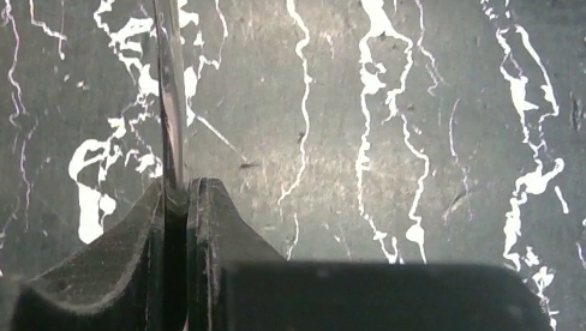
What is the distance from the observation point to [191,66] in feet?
0.786

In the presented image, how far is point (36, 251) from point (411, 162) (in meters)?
0.171

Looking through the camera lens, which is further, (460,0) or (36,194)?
(460,0)

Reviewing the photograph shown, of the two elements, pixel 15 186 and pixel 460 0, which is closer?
pixel 15 186

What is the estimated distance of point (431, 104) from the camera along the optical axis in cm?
24.5

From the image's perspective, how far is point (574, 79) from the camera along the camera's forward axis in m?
0.251

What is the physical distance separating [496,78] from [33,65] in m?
0.217

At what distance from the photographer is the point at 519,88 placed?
9.79 inches

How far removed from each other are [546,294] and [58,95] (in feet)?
0.756

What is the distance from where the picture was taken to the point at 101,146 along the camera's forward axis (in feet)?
0.757

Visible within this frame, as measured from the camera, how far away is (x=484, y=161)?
0.794 ft

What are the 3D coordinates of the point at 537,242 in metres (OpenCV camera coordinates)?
(0.100, 0.032, 0.238)

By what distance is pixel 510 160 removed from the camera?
24.3 centimetres

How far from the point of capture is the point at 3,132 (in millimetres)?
228

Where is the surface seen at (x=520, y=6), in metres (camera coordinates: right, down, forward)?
(0.104, -0.075, 0.255)

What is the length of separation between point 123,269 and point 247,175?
154 millimetres

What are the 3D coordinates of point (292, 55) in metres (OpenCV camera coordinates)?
(-0.001, -0.052, 0.244)

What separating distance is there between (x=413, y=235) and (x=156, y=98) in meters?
0.129

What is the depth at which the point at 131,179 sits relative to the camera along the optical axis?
229 mm

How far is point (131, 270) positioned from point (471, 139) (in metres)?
0.196
